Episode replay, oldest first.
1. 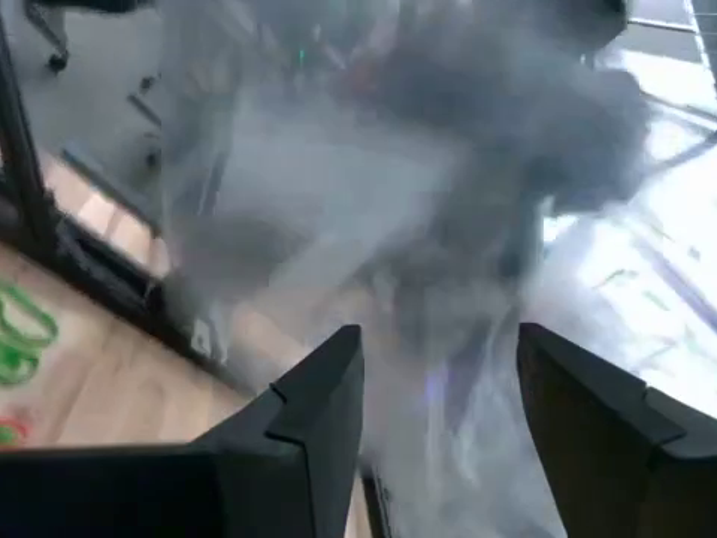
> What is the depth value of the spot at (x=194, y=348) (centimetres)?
57.1 cm.
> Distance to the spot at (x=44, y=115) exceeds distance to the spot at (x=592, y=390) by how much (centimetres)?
180.6 cm.
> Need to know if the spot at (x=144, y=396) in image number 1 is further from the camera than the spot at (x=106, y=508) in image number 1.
Yes.
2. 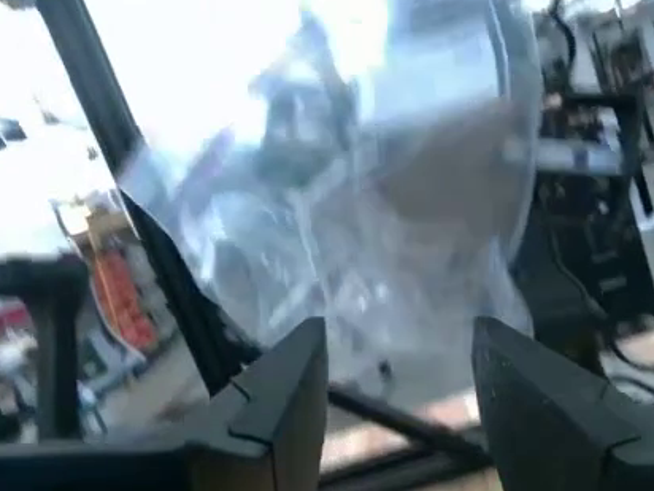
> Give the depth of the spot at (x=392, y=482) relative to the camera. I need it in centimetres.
55.3 cm.
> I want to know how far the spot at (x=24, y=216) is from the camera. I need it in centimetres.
424.5 cm.
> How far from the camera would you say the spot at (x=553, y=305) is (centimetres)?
43.8 cm.
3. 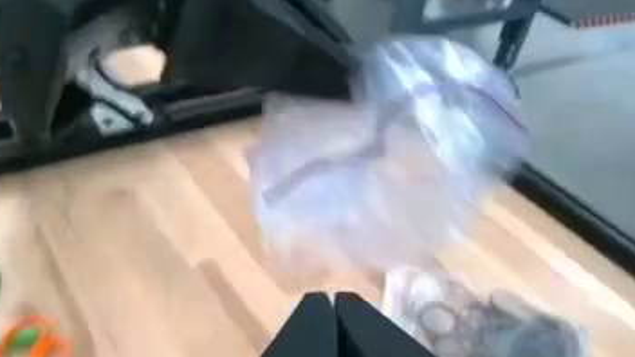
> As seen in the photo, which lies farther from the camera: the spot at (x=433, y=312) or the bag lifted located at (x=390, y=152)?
The spot at (x=433, y=312).
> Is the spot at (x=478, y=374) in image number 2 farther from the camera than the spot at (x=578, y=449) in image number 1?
Yes.
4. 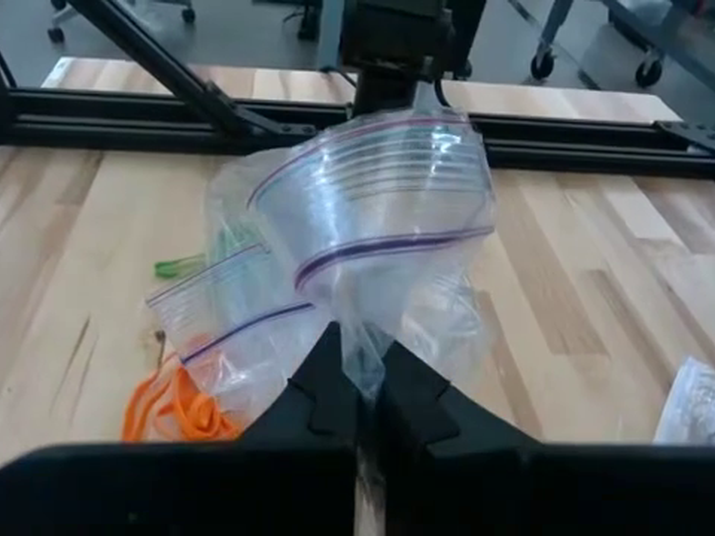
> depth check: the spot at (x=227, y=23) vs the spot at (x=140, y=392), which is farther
The spot at (x=227, y=23).
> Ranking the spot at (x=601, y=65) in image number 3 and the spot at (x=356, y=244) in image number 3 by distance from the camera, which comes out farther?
The spot at (x=601, y=65) in image number 3.
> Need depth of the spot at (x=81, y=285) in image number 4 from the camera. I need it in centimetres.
31.9 cm.
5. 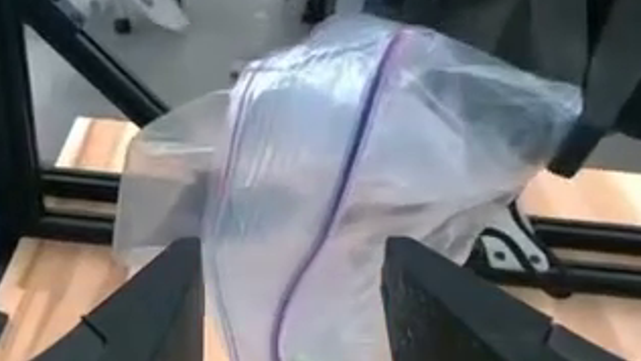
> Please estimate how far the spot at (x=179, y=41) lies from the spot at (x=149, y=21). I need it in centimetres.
20.1 cm.
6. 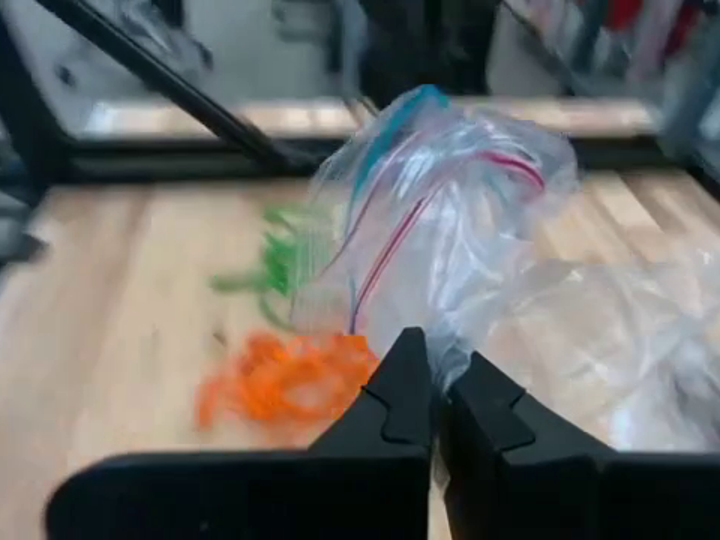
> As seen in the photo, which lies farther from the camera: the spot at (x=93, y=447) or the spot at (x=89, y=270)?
The spot at (x=89, y=270).
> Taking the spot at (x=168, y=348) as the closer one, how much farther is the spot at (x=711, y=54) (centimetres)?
66.0 cm.
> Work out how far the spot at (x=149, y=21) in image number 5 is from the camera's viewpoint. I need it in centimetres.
247.9 cm.
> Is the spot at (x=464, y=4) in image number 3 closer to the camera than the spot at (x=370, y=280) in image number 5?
No.
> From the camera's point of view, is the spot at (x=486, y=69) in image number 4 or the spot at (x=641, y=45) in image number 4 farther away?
The spot at (x=641, y=45) in image number 4.
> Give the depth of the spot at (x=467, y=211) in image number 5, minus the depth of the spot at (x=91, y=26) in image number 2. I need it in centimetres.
-40.1 cm.
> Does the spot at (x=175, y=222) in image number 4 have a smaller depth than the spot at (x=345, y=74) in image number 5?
No.
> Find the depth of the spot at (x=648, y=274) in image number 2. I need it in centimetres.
198.5 cm.
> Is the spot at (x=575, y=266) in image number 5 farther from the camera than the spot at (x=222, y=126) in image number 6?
Yes.
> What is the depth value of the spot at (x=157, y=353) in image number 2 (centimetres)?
461.7 cm.
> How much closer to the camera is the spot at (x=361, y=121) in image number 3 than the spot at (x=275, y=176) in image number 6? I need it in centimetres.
31.9 cm.
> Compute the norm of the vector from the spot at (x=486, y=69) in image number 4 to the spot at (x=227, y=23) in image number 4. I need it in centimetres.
125.7 cm.
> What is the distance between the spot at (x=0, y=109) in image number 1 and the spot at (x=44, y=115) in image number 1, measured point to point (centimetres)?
176.2 cm.
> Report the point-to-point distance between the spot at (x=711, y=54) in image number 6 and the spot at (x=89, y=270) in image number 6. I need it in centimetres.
128.1 cm.
